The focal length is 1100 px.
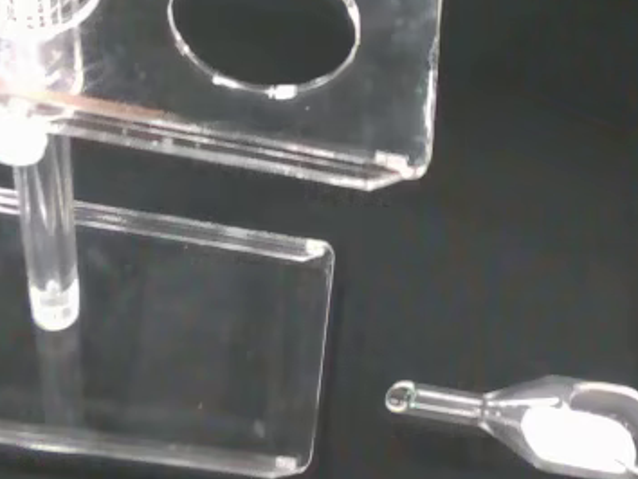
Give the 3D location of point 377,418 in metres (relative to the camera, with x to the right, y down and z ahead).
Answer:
(0.022, 0.068, 0.419)

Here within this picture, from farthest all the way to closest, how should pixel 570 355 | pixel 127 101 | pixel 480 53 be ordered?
pixel 480 53
pixel 570 355
pixel 127 101

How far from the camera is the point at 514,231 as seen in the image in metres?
0.47

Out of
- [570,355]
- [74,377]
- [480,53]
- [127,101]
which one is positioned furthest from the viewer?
[480,53]

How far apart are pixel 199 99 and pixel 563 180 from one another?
277mm

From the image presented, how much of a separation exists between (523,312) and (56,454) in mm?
188

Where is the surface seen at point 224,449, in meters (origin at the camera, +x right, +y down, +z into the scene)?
(-0.034, 0.075, 0.404)

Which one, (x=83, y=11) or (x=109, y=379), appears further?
(x=109, y=379)

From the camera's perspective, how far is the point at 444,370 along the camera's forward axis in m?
0.43

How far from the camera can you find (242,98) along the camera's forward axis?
0.25 m

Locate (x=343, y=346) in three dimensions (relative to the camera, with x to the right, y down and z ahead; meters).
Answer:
(0.010, 0.042, 0.431)

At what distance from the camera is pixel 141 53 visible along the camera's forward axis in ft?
0.82

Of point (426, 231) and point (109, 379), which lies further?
point (426, 231)

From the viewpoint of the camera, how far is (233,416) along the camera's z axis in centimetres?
41.1

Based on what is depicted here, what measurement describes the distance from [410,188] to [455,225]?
26 millimetres

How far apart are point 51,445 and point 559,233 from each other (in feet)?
0.73

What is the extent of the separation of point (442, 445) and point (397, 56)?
0.671 feet

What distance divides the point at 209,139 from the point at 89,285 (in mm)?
198

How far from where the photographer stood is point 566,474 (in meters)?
0.42

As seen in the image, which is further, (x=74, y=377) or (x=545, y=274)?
(x=545, y=274)

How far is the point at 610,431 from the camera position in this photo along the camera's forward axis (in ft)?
1.38

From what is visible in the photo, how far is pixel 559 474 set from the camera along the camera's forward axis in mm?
419

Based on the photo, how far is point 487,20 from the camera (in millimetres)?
528
